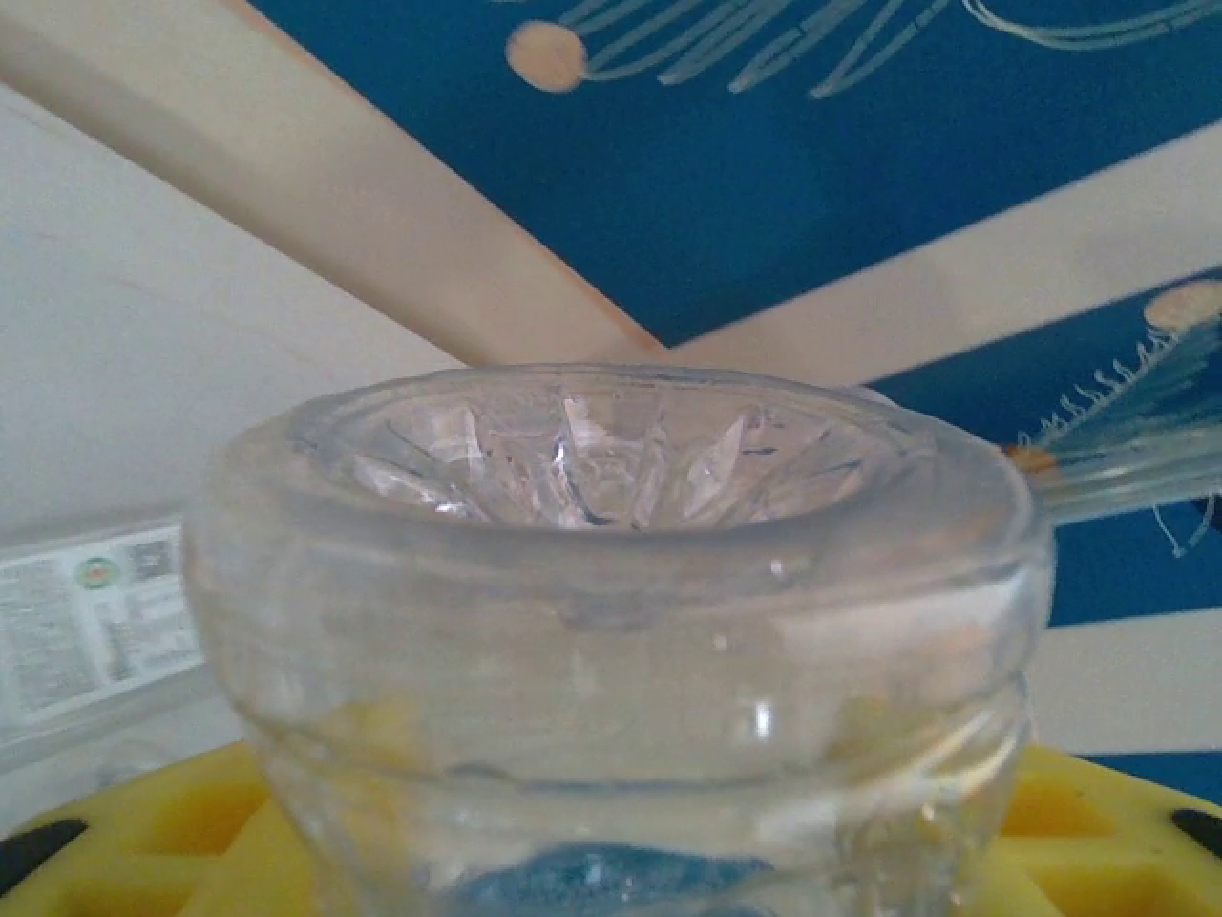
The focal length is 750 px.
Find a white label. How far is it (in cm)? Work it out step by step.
Position in the image: (96, 625)
Opposite edges: (74, 547), (104, 695)
Apparent size = √((104 - 74)² + (695 - 547)²) = 151 px
Real size ≈ 5.8 cm
Distance = focal length × real size / apparent size = 750 × 5.8 / 151 = 28.8 cm
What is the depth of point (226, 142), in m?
0.398
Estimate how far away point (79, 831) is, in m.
0.062
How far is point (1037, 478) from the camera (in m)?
0.721
